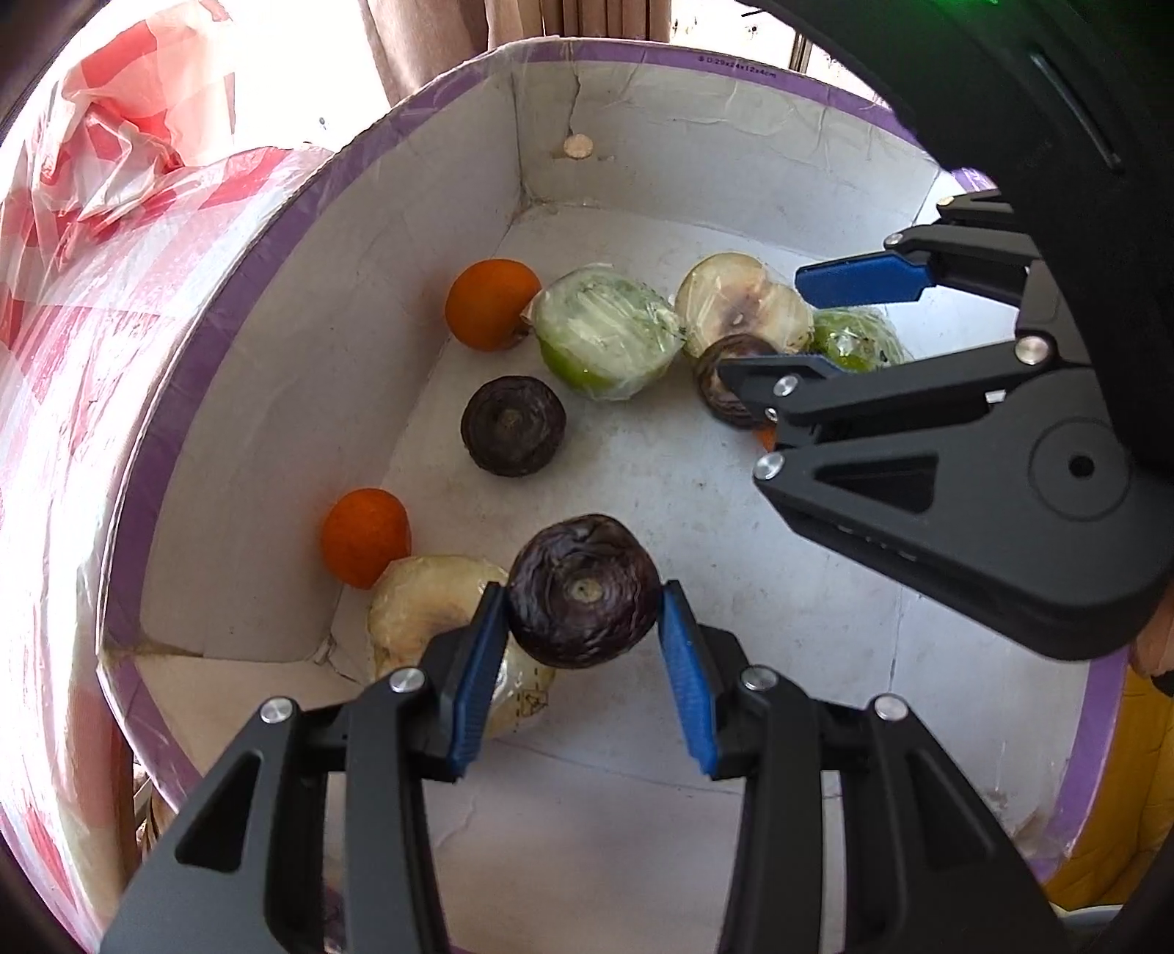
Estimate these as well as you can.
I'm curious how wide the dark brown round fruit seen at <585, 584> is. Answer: The dark brown round fruit seen at <585, 584>: about 39 mm.
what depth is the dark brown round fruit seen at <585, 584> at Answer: Around 111 mm.
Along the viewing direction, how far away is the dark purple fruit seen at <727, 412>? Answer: It's roughly 164 mm from the lens.
